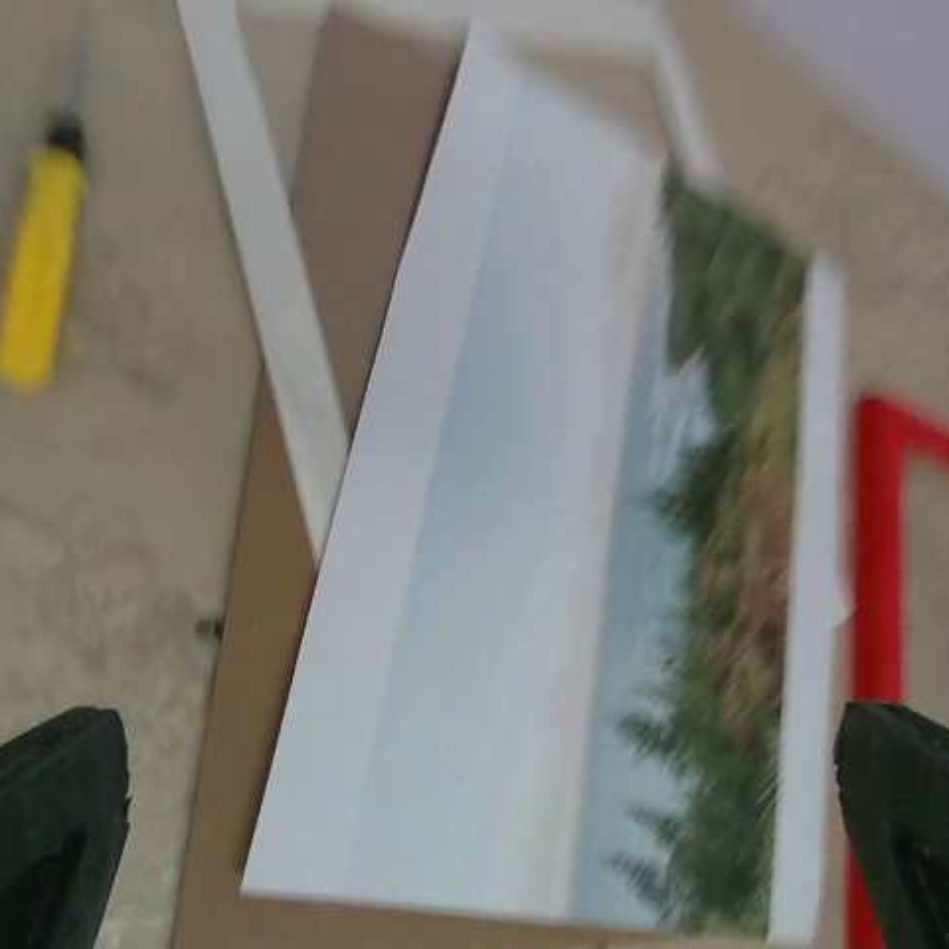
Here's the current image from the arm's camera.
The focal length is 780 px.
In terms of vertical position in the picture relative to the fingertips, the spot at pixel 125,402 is further up.
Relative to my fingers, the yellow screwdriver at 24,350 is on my left.
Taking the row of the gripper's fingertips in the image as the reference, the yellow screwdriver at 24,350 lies above it.
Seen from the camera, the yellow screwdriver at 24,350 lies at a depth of 25.2 cm.
